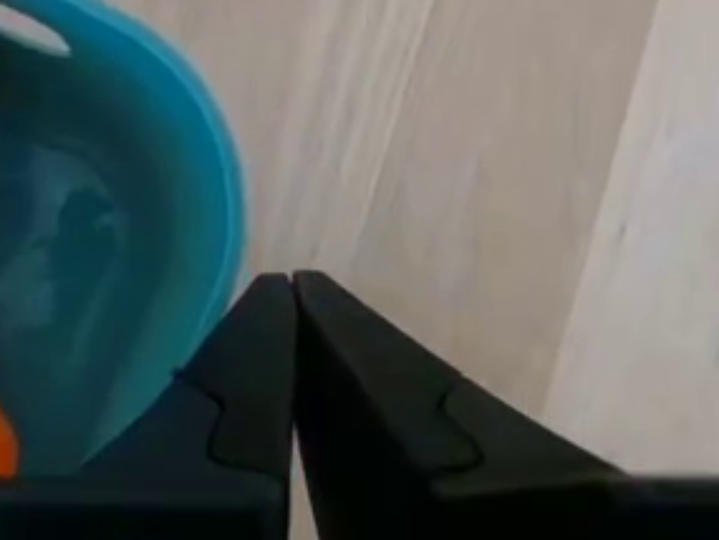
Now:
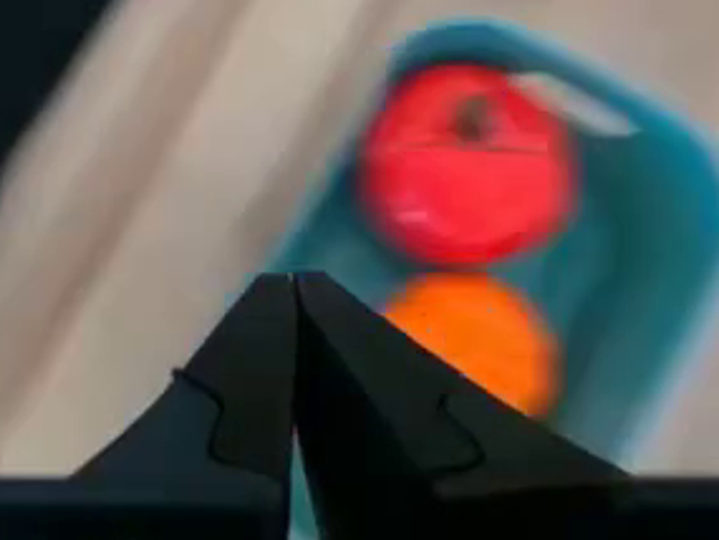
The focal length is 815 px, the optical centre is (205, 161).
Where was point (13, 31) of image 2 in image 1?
out of view
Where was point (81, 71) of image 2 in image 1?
out of view
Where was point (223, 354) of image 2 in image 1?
on the gripper
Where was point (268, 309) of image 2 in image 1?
on the gripper
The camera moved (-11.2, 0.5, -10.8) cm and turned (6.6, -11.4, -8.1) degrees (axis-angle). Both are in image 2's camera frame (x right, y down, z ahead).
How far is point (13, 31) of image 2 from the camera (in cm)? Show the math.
Match in image 1: out of view, so can't triangulate
Depth ≈ 31.4 cm
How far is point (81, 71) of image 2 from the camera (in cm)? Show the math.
Match in image 1: out of view, so can't triangulate
Depth ≈ 32.2 cm
